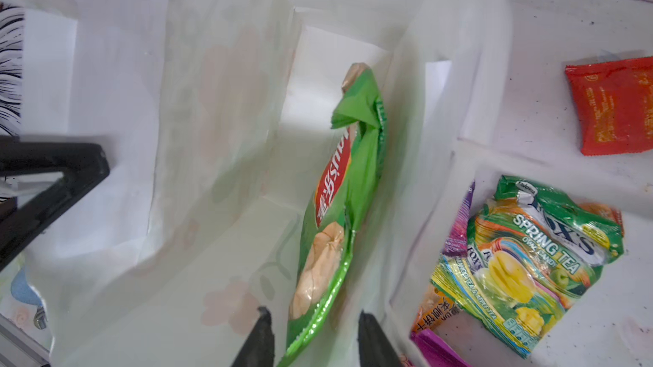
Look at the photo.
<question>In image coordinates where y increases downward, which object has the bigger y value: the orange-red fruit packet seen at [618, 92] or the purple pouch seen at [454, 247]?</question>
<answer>the purple pouch</answer>
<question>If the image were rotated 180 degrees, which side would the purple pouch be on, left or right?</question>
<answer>left</answer>
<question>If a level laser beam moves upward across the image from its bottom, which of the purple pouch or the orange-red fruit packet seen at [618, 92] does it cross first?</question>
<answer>the purple pouch</answer>
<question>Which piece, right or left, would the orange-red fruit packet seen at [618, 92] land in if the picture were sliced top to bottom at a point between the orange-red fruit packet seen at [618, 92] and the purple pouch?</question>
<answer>right</answer>
